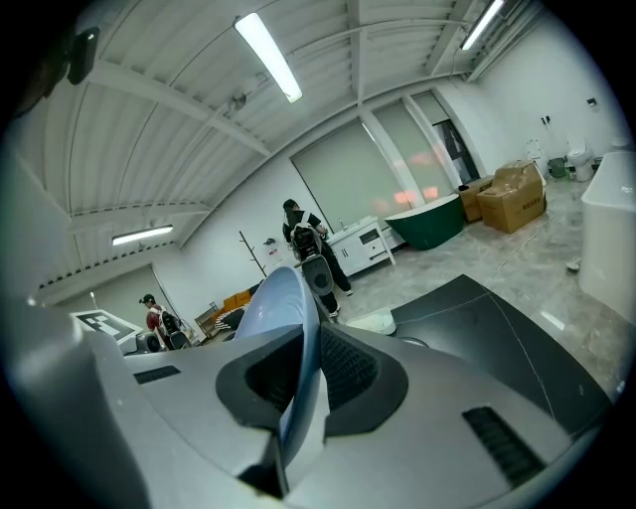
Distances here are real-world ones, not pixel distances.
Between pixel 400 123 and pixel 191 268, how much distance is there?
6255mm

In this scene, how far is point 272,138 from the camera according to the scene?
228.2 centimetres

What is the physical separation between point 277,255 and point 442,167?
12.029 ft

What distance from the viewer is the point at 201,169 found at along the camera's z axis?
6.293 feet

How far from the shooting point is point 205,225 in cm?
320.6

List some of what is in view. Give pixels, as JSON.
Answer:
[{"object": "plate", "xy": [289, 297]}]

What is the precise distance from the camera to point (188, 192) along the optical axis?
216.7cm

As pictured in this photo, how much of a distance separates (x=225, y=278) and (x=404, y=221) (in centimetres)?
403.6

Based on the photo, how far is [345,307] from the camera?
1.833m

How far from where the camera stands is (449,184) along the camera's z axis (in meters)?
2.177

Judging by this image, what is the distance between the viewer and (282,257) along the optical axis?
3008 mm

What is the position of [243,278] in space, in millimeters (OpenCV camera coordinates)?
(-1756, 673, 3291)

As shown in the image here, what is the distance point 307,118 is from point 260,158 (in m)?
1.123

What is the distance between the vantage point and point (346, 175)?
8.463 feet

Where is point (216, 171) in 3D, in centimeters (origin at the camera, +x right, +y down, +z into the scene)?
(-184.2, -141.8, 221.1)

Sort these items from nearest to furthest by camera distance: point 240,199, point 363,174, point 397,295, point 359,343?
1. point 359,343
2. point 397,295
3. point 363,174
4. point 240,199

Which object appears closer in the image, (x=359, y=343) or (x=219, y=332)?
(x=359, y=343)
